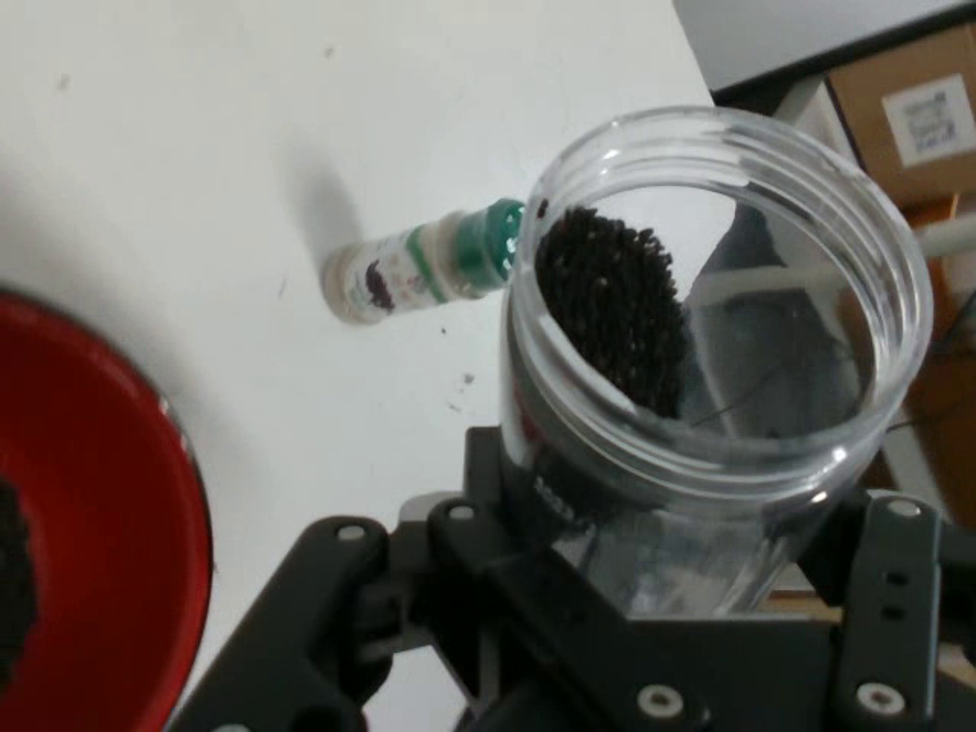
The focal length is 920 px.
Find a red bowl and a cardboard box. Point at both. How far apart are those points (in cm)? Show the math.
Red bowl: at (96, 458), depth ≈ 29.3 cm
Cardboard box: at (906, 98), depth ≈ 118.4 cm
Difference across the image ≈ 75.1 cm
Depth difference = 118.4 − 29.3 = 89.1 cm
Straight-line distance = √(difference across the image² + depth difference²) = √(75.1² + 89.1²) = 116.5 cm
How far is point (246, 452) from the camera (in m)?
0.378
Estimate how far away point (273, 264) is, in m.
0.402
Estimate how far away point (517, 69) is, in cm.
56.1
